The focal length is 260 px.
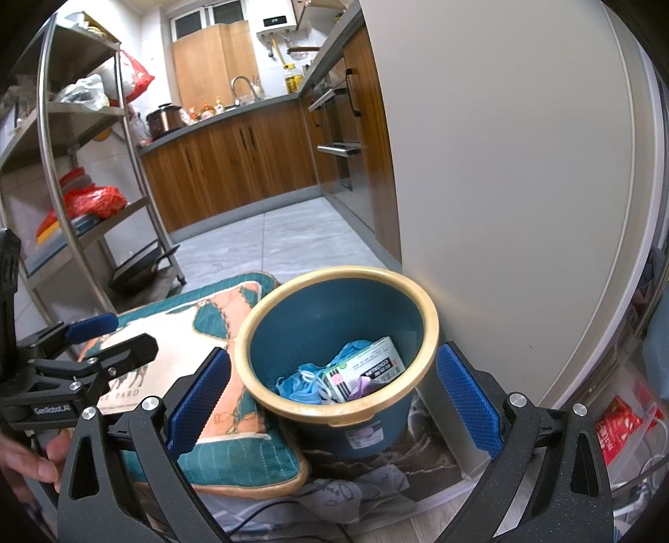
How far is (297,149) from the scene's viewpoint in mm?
1595

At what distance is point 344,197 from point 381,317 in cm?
83.8

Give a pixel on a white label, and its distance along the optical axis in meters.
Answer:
[366,437], 0.289 meters

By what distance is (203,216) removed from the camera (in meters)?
1.652

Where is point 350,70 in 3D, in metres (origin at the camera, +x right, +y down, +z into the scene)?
(0.040, -0.562, 0.536)

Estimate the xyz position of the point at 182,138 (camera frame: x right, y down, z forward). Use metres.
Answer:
(-1.041, -0.939, 1.339)

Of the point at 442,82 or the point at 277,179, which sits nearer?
the point at 442,82

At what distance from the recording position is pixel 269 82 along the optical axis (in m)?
1.691

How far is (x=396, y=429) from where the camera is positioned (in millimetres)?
334

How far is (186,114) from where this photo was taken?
1466 mm

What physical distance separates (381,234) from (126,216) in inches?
35.05

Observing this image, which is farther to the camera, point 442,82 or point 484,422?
point 442,82

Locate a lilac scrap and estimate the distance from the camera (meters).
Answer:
(362, 386), 0.340 meters

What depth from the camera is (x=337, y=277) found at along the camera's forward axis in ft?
1.358

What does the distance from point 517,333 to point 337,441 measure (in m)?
0.258

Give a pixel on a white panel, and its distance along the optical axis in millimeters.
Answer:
(501, 167), 145 millimeters

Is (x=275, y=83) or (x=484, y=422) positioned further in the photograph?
(x=275, y=83)

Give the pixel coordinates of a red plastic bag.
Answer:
(94, 201)

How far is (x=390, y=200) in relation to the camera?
625mm

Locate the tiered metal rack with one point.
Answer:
(90, 113)

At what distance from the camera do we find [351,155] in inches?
30.06

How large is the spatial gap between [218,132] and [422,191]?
1.664 m
